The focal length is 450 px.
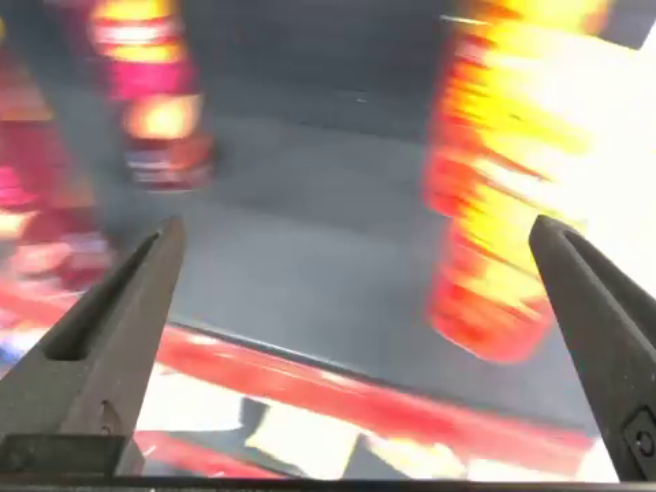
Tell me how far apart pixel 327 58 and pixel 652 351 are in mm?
459

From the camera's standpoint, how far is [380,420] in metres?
0.329

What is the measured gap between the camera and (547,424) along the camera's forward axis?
0.302m

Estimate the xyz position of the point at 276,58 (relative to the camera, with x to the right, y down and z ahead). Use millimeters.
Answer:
(-57, -207, 490)

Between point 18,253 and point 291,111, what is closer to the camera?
point 18,253

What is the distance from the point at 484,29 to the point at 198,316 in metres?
0.299

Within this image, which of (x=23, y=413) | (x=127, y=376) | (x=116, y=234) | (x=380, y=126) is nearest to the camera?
(x=23, y=413)

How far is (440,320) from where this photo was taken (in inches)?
13.50

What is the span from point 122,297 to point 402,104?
455mm

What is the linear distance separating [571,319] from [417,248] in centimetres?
30.1

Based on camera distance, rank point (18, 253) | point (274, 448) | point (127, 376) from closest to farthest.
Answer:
point (127, 376), point (18, 253), point (274, 448)

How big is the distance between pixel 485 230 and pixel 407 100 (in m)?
0.274

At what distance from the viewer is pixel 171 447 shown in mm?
692

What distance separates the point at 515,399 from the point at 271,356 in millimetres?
175

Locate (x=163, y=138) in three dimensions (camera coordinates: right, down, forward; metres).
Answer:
(-0.164, -0.107, 0.441)

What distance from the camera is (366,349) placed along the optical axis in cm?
33.4

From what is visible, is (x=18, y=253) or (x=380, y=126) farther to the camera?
(x=380, y=126)

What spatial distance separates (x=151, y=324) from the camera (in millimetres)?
98

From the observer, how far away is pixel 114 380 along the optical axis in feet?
0.259

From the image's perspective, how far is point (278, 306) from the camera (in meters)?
0.358

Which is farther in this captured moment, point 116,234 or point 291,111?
point 291,111

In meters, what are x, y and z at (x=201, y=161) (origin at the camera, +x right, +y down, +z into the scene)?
(-0.138, -0.092, 0.483)

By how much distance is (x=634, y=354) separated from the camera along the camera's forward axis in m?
0.081
